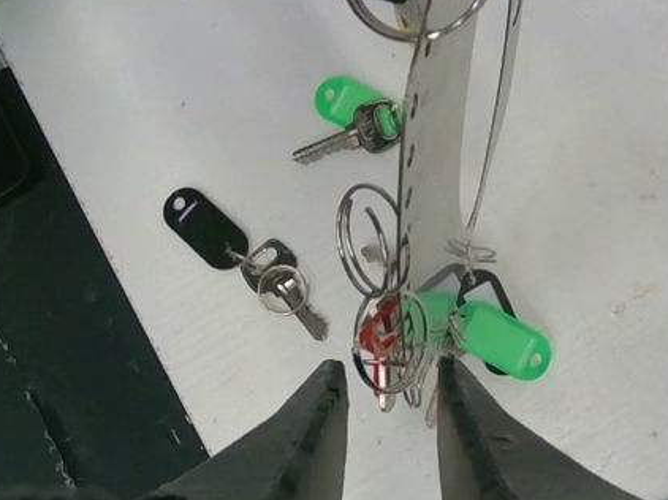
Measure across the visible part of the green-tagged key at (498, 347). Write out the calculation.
Real size: about 2.2 cm
Edge pixels: (489, 364), (514, 318)
Size in pixels = sqrt((514 - 489)^2 + (364 - 318)^2) = 52 px
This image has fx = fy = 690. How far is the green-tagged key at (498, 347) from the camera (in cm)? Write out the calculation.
Depth = focal length * real size / size in pixels = 690 * 2.2 / 52 = 29.2 cm
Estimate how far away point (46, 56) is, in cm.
34.3
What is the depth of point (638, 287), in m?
0.298
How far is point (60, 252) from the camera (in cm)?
32.9
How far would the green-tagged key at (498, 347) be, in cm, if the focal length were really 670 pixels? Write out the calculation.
Depth = focal length * real size / size in pixels = 670 * 2.2 / 52 = 28.3 cm
